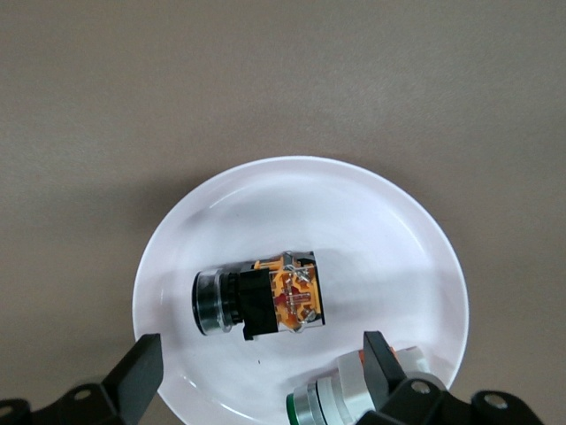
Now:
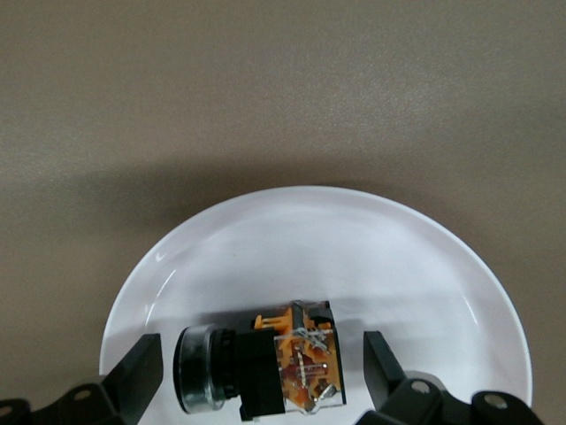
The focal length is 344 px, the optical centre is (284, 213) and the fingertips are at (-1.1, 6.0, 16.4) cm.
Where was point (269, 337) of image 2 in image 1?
[265, 274]
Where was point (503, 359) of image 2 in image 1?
[449, 293]
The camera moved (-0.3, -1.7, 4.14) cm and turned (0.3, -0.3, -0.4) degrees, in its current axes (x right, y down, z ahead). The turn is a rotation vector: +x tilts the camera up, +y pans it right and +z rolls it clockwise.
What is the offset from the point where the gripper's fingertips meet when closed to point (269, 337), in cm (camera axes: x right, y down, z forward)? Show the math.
Match in image 1: (265, 274)
Lens distortion: small
With the camera's turn undone = (265, 274) rotated by (-0.3, 0.3, 0.4) degrees = (266, 276)
Disparity in y = 276 - 337 = -61 px
Pixels from centre = 276 - 213 = 63 px
Depth = (focal length * move down - pixels from centre * move ahead) / disparity = (344 * (-1.7) - 63 * 4.14) / (-61) = (-584.8 - 260.82) / (-61) = -845.62 / (-61) = 13.9 cm
Right of the camera = (x - centre x) * depth / focal length = (269 - 284) * 13.9 / 344 = -0.6 cm
Down from the camera = (y - centre y) * depth / focal length = (337 - 213) * 13.9 / 344 = 5.0 cm
Offset = (right, down, depth) - fingertips = (-0.6, 5.0, 13.9) - (-1.1, 6.0, 16.4) = (0.5, -1.0, -2.5) cm
Is that point where the fingertips would close? maybe
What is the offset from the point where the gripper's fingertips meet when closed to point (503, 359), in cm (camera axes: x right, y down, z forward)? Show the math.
Match in image 1: (449, 293)
Lens distortion: small
With the camera's turn undone = (449, 293) rotated by (-0.3, 0.3, 0.4) degrees = (451, 296)
Disparity in y = 296 - 359 = -63 px
Pixels from centre = 296 - 213 = 83 px
Depth = (focal length * move down - pixels from centre * move ahead) / disparity = (344 * (-1.7) - 83 * 4.14) / (-63) = (-584.8 - 343.62) / (-63) = -928.42 / (-63) = 14.7 cm
Right of the camera ≈ 9.5 cm
Down from the camera ≈ 6.3 cm
Offset = (right, down, depth) - fingertips = (9.5, 6.3, 14.7) - (-1.1, 6.0, 16.4) = (10.6, 0.3, -1.7) cm
Is that point where the fingertips would close? no
